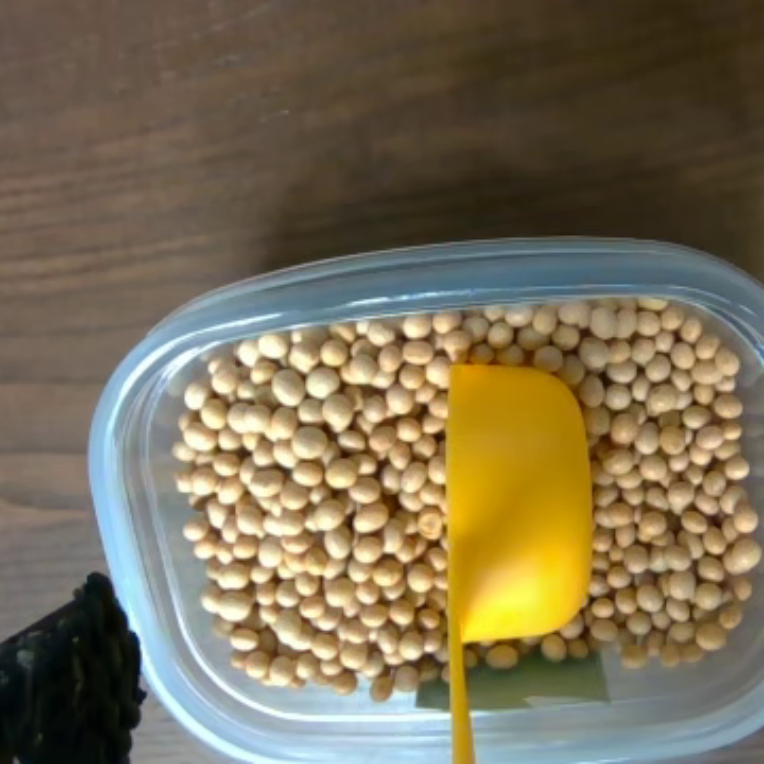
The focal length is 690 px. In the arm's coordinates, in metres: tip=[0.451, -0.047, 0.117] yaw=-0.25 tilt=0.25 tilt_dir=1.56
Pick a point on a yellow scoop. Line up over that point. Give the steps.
Yellow scoop: at (523, 523)
Where the gripper would land: (467, 496)
Gap right in the picture ≈ 0.012 m
Gap up in the picture ≈ -0.006 m
Picture right, in the arm's axes = (cos(yaw), sin(yaw)) = (cos(-0.25), sin(-0.25)) = (0.969, -0.247)
Picture up, in the arm's axes = (-sin(yaw), cos(yaw)) = (0.247, 0.969)
Move = gap right × picture right + gap up × picture up = 0.012 × (0.969, -0.247) + (-0.006) × (0.247, 0.969) = (0.010, -0.009) m
Goal = tip + move = (0.451, -0.047) + (0.010, -0.009) = (0.461, -0.056) m
Length of the move = √(0.010² + (-0.009)²) = 0.013 m
Lined up before moving (within 0.02 m)? 0.013 < 0.02, so yes
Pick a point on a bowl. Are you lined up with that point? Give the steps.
Bowl: at (686, 709)
Where the gripper would land: (467, 496)
Gap right in the picture ≈ 0.052 m
Gap up in the picture ≈ -0.055 m
Picture right, in the arm's axes = (cos(yaw), sin(yaw)) = (cos(-0.25), sin(-0.25)) = (0.969, -0.247)
Picture up, in the arm's axes = (-sin(yaw), cos(yaw)) = (0.247, 0.969)
Move = gap right × picture right + gap up × picture up = 0.052 × (0.969, -0.247) + (-0.055) × (0.247, 0.969) = (0.037, -0.066) m
Goal = tip + move = (0.451, -0.047) + (0.037, -0.066) = (0.488, -0.113) m
Length of the move = √(0.037² + (-0.066)²) = 0.076 m
Lined up (within 0.02 m)? 0.076 ≥ 0.02, so no
